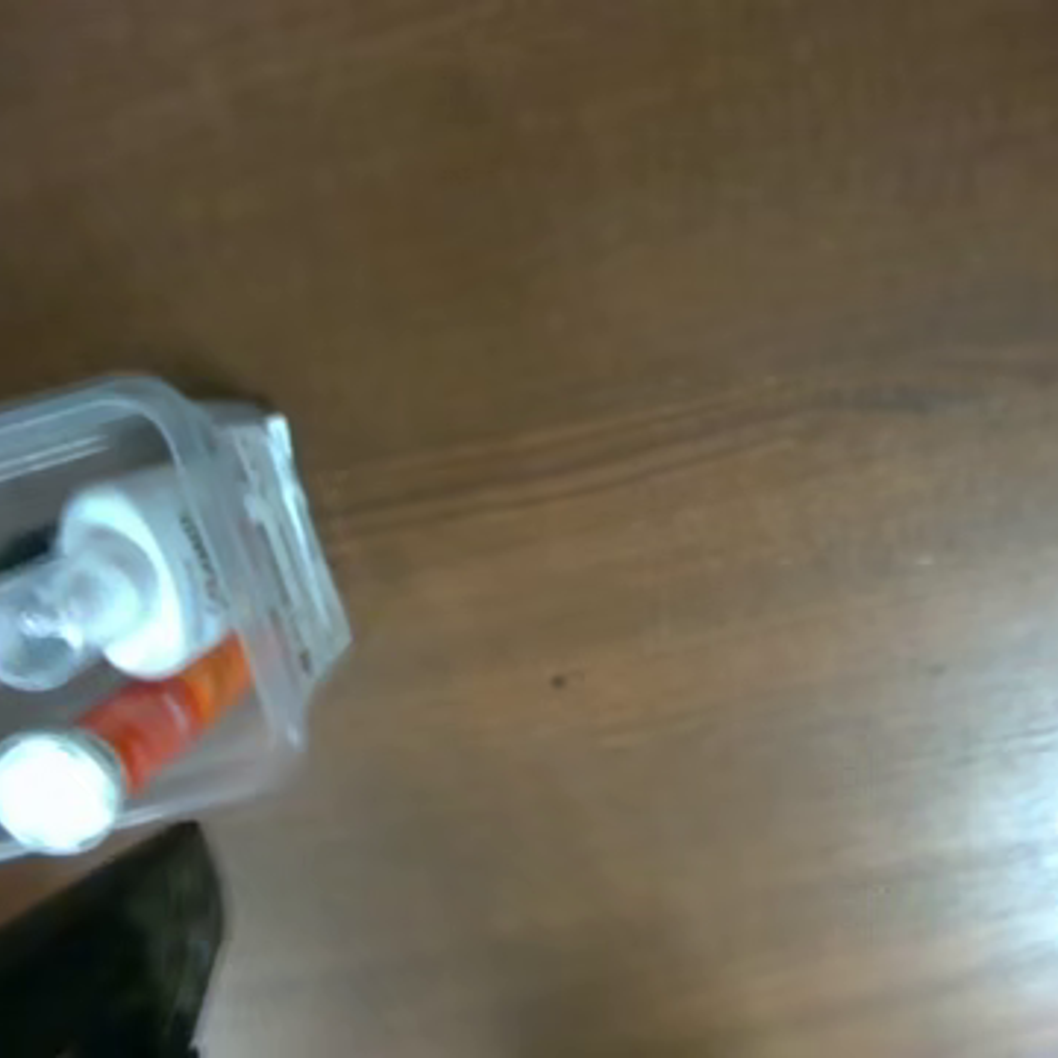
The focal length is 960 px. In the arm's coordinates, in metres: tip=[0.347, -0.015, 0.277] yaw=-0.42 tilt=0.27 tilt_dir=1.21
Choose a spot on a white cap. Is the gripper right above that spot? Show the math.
White cap: pixel (54, 774)
Going straight down, the gripper lands at: (640, 499)
Offset right in the picture ≈ -0.157 m
Offset up in the picture ≈ -0.058 m
Picture right, in the arm's axes = (cos(yaw), sin(yaw)) = (cos(-0.42), sin(-0.42)) = (0.913, -0.408)
Picture up, in the arm's axes = (-sin(yaw), cos(yaw)) = (0.408, 0.913)
Move = offset right · picture right + offset up · picture up = -0.157 · (0.913, -0.408) + (-0.058) · (0.408, 0.913) = (-0.167, 0.011) m
New position = tip + move = (0.347, -0.015) + (-0.167, 0.011) = (0.180, -0.004) m
Distance to move = √((-0.167)² + 0.011²) = 0.167 m
Lined up (within 0.02 m)? 0.167 ≥ 0.02, so no
